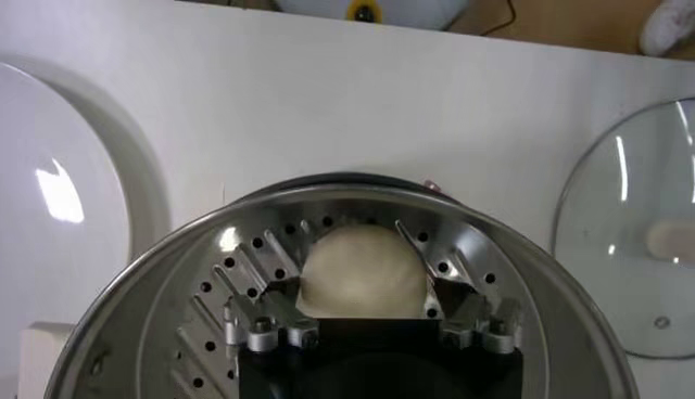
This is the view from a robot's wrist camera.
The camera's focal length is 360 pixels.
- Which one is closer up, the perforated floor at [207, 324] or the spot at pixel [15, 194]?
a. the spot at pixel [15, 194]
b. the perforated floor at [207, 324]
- b
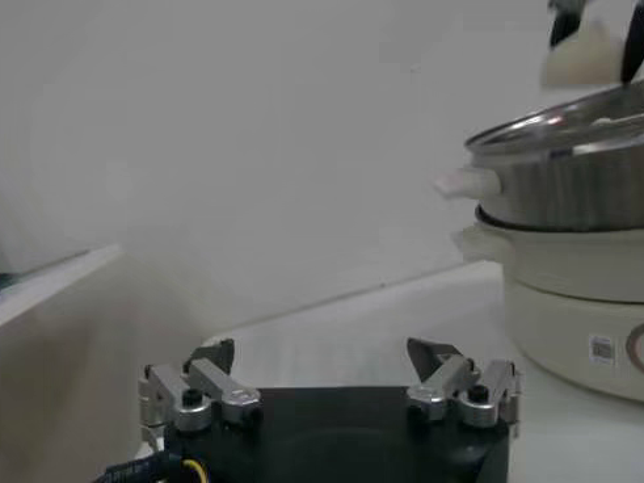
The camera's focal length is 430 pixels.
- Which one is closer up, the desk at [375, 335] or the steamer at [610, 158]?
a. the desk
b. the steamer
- b
